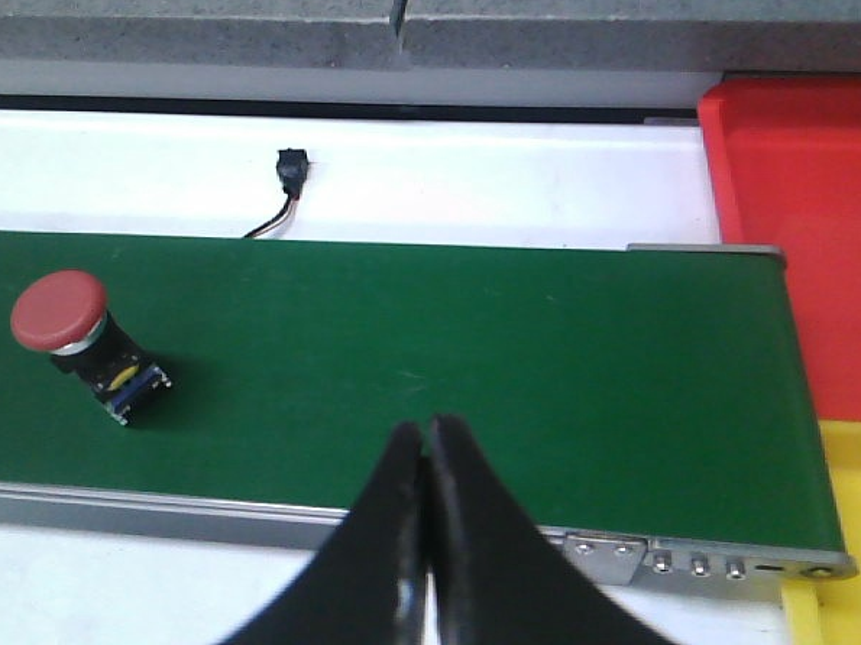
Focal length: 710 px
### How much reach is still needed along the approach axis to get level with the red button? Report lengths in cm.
Around 17.2 centimeters to go.

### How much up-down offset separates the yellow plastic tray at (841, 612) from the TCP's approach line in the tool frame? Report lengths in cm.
That's 19.0 centimeters down, gripper frame.

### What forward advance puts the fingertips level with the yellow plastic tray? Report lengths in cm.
The yellow plastic tray: 16.1 centimeters.

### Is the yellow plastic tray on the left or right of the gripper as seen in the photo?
That's right.

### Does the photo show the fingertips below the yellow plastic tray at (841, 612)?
No.

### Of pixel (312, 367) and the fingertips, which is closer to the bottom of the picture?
The fingertips are closer to the bottom edge than pixel (312, 367).

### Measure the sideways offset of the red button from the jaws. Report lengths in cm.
About 15.2 centimeters to the left.

